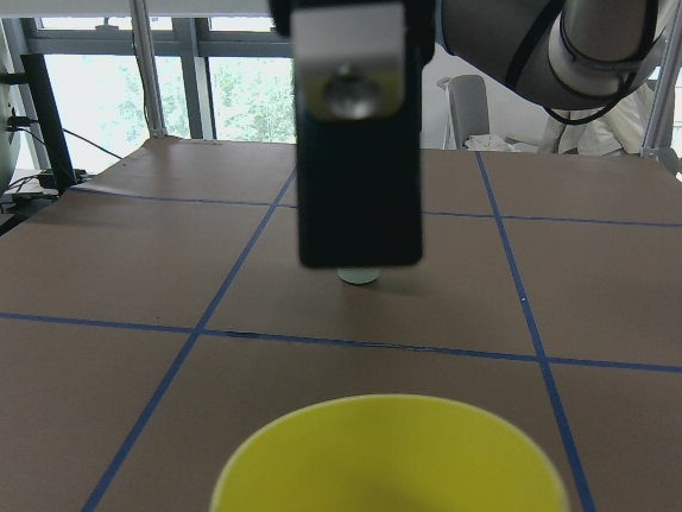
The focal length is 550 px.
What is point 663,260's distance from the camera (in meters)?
0.830

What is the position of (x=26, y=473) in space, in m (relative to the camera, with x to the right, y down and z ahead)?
(-0.268, 0.186, 0.466)

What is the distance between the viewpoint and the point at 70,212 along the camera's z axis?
38.31 inches

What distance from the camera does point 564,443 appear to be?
19.83 inches

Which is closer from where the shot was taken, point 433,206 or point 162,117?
point 433,206

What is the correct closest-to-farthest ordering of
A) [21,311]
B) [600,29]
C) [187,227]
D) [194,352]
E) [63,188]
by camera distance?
[600,29] → [194,352] → [21,311] → [187,227] → [63,188]

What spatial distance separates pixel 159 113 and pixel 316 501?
4.415 ft

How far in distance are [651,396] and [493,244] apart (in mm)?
362

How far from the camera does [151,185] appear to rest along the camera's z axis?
109.0 centimetres

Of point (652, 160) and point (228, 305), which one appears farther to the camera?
point (652, 160)

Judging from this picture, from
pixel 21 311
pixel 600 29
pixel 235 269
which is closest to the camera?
pixel 600 29

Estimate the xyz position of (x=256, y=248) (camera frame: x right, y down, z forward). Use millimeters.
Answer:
(-131, -11, 852)

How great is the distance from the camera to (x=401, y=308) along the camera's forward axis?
70.6cm

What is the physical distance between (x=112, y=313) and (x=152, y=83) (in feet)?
2.644

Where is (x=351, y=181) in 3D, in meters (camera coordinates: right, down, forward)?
(0.002, -0.012, 0.089)

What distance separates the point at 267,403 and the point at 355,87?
19.70 inches

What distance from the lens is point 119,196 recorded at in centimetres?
104.4

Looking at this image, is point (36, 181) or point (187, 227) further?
point (36, 181)

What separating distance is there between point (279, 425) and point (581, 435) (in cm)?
44.9

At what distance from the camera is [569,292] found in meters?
0.746

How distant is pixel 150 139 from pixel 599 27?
1.197 m

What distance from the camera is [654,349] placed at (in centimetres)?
63.4

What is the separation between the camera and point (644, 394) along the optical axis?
0.564 metres
